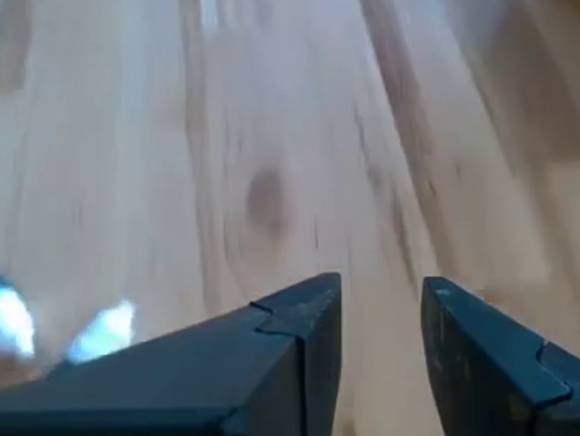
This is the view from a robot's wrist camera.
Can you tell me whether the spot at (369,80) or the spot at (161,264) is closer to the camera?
spot at (161,264)
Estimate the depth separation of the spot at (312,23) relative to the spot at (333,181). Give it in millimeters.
48
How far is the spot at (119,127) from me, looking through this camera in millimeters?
263
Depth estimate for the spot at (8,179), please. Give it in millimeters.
256
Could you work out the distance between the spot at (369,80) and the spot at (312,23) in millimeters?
51
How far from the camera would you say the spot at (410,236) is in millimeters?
219
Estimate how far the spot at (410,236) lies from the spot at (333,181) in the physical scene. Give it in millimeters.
43
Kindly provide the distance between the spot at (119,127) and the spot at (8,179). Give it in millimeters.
55
